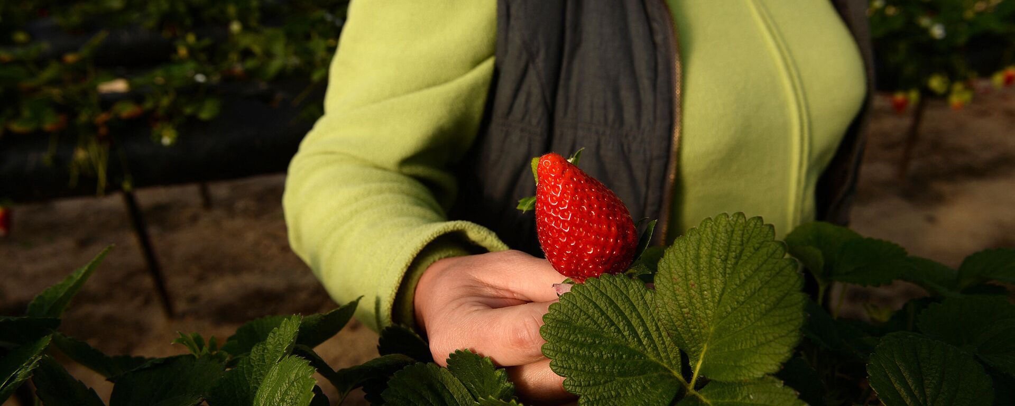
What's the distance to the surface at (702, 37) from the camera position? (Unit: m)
0.711 m
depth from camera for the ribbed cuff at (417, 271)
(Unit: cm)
51.5 cm
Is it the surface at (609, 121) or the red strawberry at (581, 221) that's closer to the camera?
the red strawberry at (581, 221)
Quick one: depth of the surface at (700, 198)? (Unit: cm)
74.1 cm
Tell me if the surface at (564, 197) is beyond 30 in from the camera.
no
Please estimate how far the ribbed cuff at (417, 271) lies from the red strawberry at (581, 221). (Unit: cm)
19.4 cm
